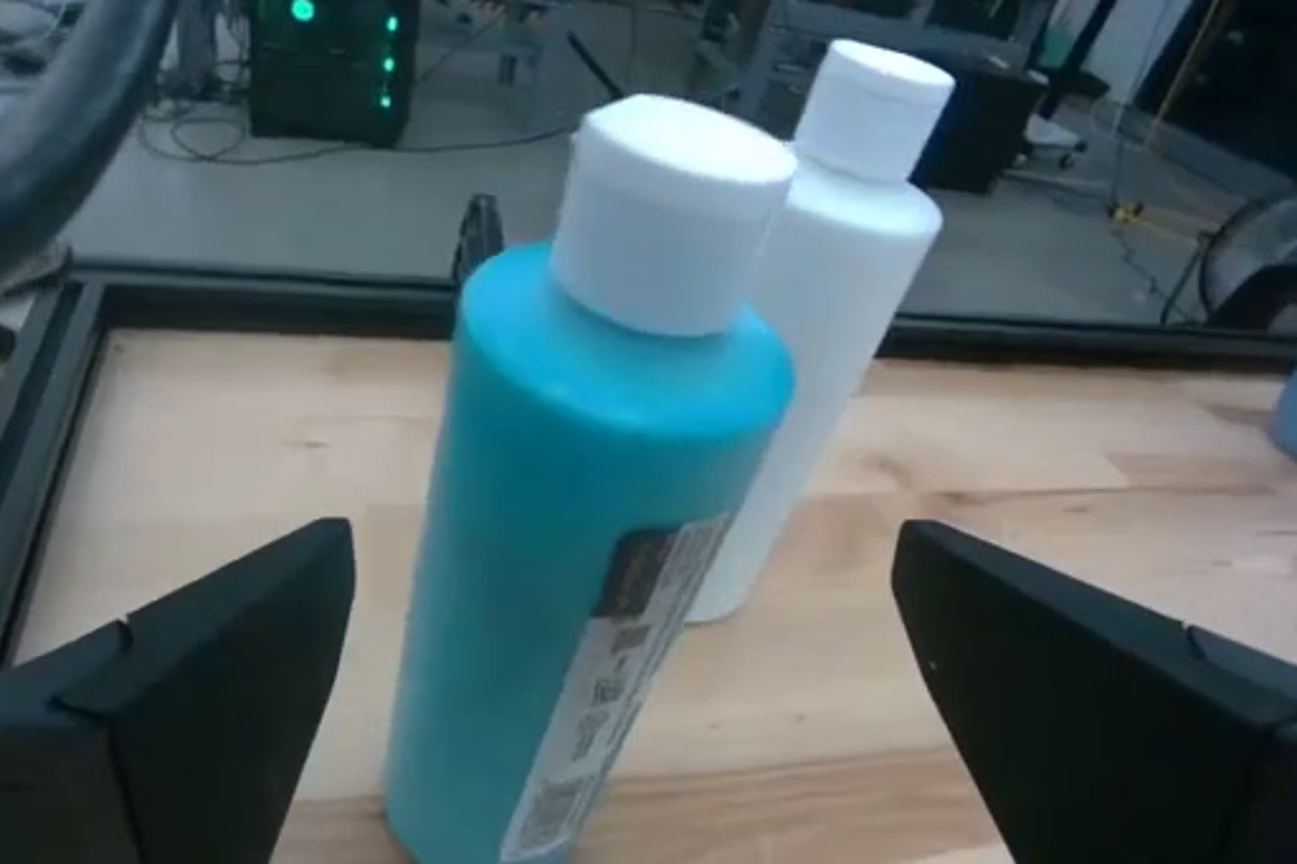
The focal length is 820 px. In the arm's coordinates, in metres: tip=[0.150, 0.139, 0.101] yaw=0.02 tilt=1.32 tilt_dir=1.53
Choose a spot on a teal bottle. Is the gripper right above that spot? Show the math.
Teal bottle: at (588, 535)
Going straight down, the gripper lands at: (643, 559)
Error right in the picture ≈ -0.008 m
Error up in the picture ≈ -0.001 m
Picture right, in the arm's axes = (cos(yaw), sin(yaw)) = (cos(0.02), sin(0.02)) = (1.000, 0.020)
Picture up, in the arm's axes = (-sin(yaw), cos(yaw)) = (-0.020, 1.000)
Move = error right * picture right + error up * picture up = -0.008 * (1.000, 0.020) + (-0.001) * (-0.020, 1.000) = (-0.008, -0.001) m
New position = tip + move = (0.150, 0.139) + (-0.008, -0.001) = (0.142, 0.138) m
Length of the move = sqrt((-0.008)^2 + (-0.001)^2) = 0.008 m
Lined up (within 0.02 m)? 0.008 < 0.02, so yes
